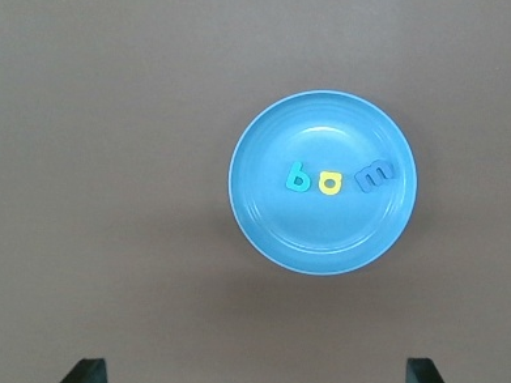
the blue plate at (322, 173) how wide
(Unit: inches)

Roughly 7.6 inches.

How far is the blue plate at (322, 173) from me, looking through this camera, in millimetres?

Around 545 millimetres.

